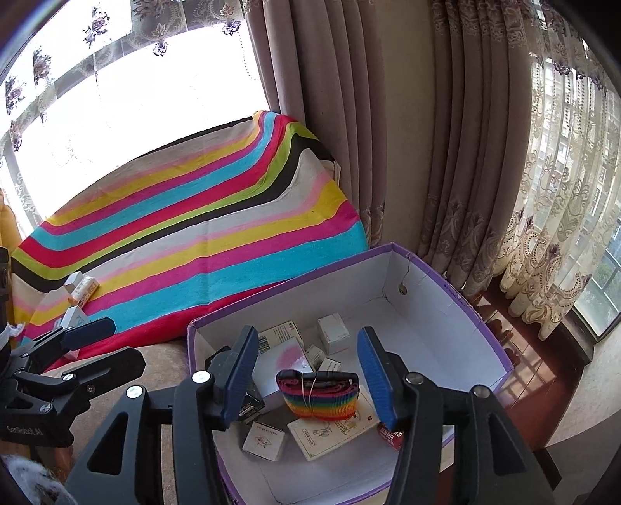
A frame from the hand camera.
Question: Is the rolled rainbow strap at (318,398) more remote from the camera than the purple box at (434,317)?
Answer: no

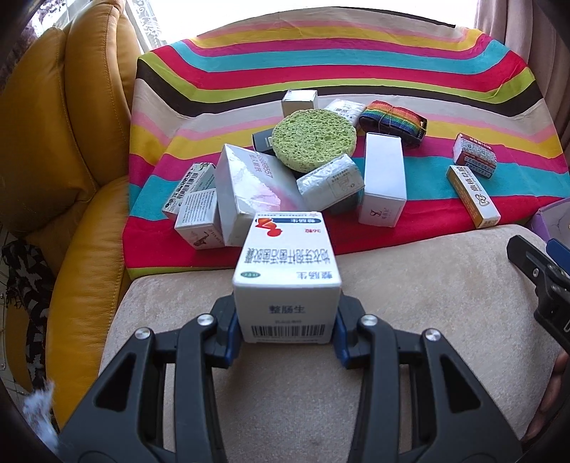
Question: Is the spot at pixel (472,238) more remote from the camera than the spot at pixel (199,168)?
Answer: no

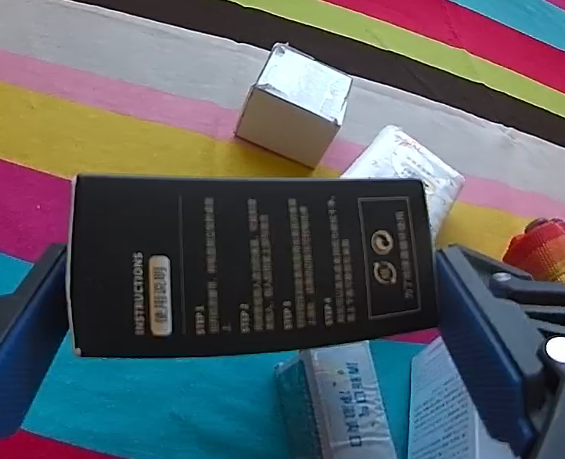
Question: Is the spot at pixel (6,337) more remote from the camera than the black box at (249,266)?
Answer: no

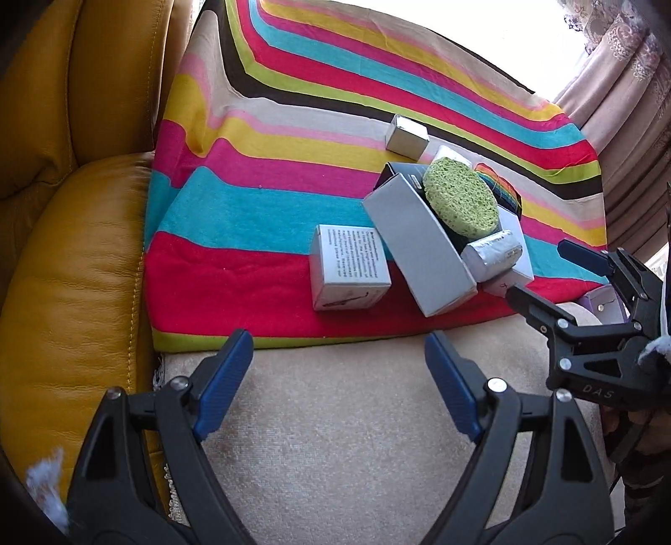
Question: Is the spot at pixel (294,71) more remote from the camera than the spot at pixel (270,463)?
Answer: yes

